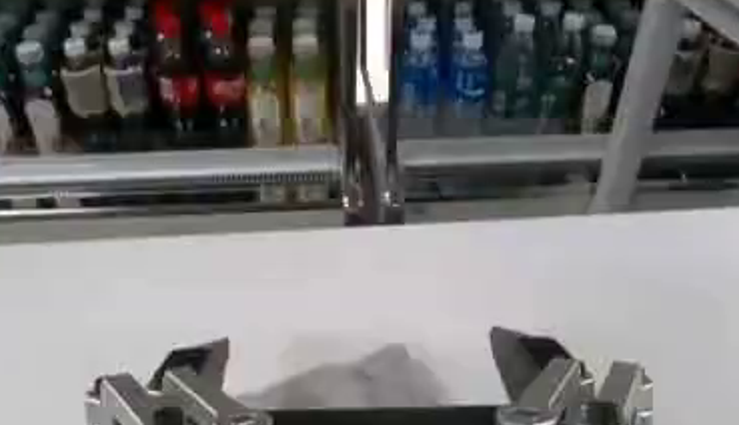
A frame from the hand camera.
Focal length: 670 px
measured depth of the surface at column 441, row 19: 45.5 in
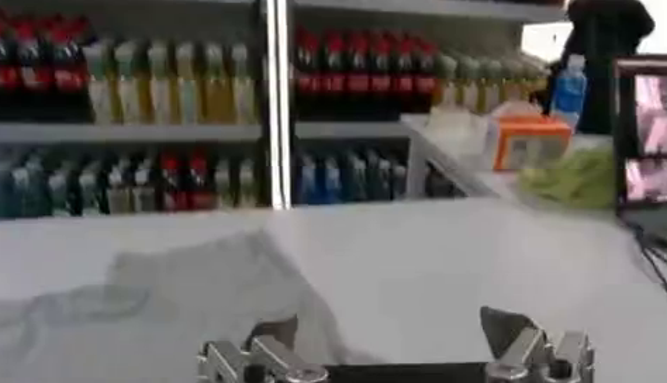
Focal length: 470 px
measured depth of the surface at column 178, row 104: 51.6 in
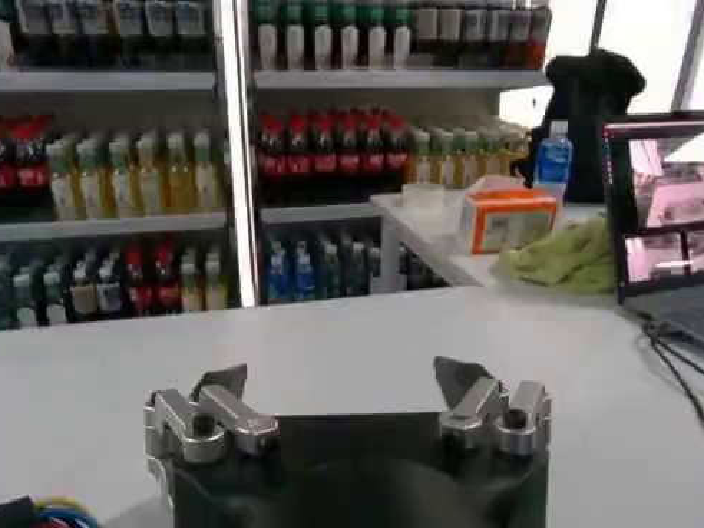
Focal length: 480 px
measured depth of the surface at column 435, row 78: 52.8 in
